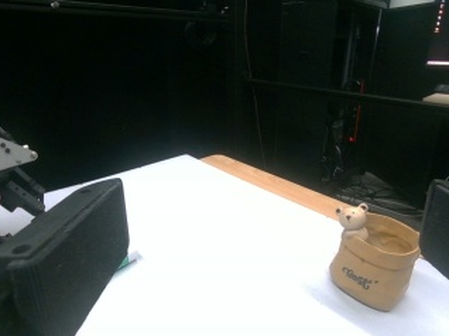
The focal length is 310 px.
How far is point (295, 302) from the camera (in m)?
0.33
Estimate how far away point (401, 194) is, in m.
1.84
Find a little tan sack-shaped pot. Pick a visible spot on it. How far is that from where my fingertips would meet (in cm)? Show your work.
Where the fingertips would meet: at (264, 187), depth ≈ 11.2 cm
Little tan sack-shaped pot: at (372, 264), depth ≈ 30.4 cm
Forward = object depth - fingertip depth = 30.4 - 11.2 = 19.2 cm
Right of the fingertips ≈ 12.3 cm
Down from the fingertips ≈ 8.8 cm
Straight-line distance = √(forward² + right² + down²) = √(19.2² + 12.3² + 8.8²) = 24.4 cm
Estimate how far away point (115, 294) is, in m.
0.34
